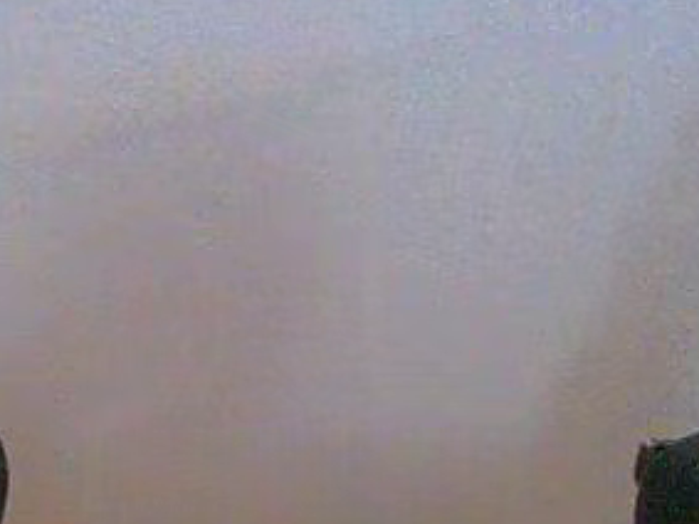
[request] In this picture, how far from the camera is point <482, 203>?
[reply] 0.580m
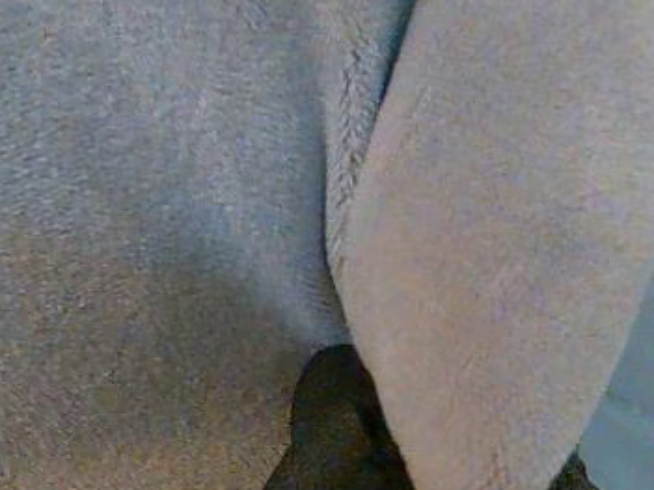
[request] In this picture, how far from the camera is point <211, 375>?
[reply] 0.088m
